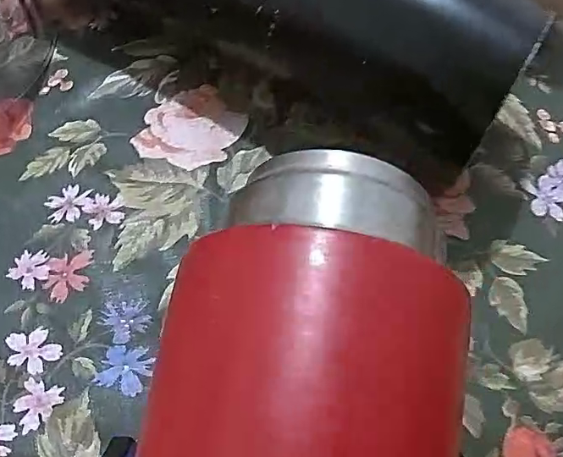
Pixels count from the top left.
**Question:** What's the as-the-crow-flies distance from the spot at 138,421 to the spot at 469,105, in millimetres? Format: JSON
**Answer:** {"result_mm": 115}

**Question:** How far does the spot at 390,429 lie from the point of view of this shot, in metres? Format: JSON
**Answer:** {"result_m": 0.071}

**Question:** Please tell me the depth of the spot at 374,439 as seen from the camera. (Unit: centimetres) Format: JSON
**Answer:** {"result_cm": 7.0}

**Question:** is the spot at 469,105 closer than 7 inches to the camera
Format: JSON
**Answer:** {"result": true}

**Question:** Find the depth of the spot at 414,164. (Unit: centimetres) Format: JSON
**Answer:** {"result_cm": 15.1}

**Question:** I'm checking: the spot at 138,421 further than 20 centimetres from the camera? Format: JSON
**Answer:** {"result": false}

